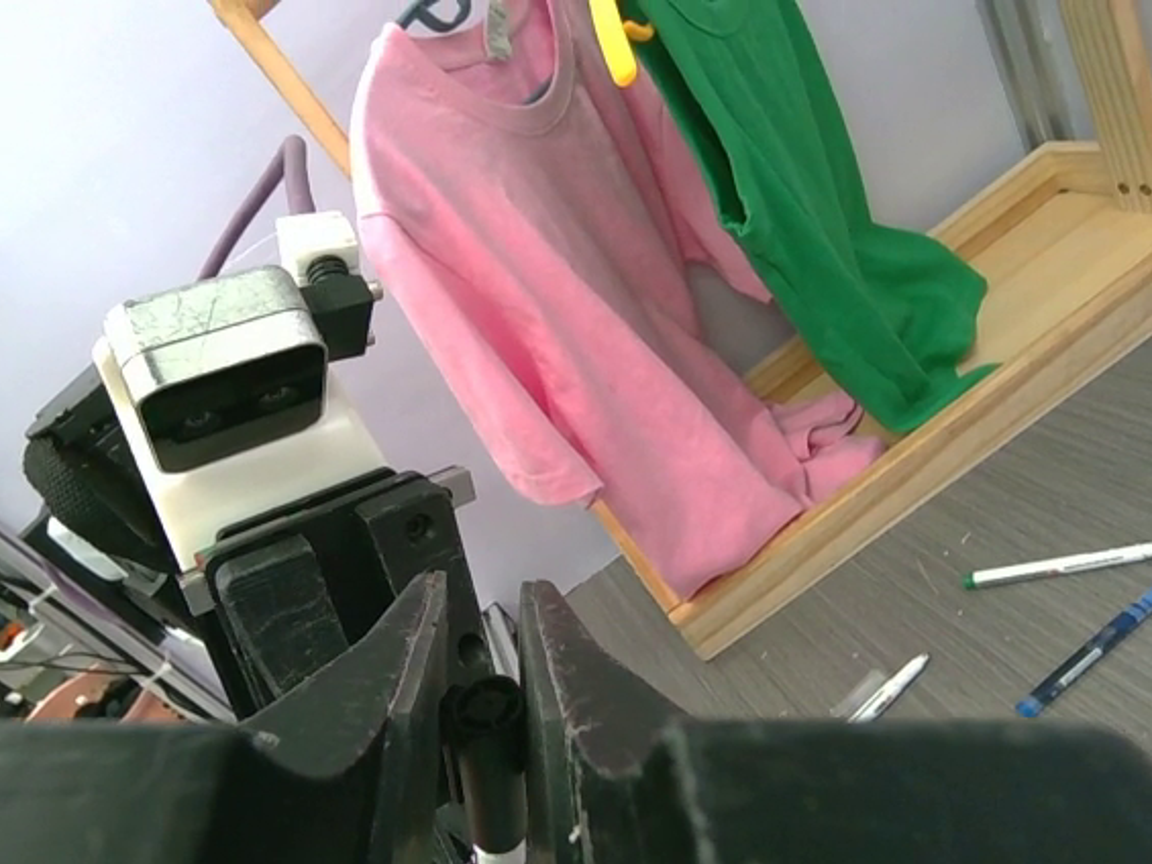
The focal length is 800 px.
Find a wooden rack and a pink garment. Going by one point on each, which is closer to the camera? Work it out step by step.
Wooden rack: pixel (1061, 235), depth ≈ 72.4 cm
Pink garment: pixel (531, 229), depth ≈ 51.0 cm
Compare the depths: 51.0 < 72.4
Closer to the camera: pink garment
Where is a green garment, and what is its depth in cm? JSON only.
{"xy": [853, 310], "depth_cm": 55.7}
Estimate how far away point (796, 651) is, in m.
0.59
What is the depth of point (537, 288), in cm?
51.0
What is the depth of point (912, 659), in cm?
53.4
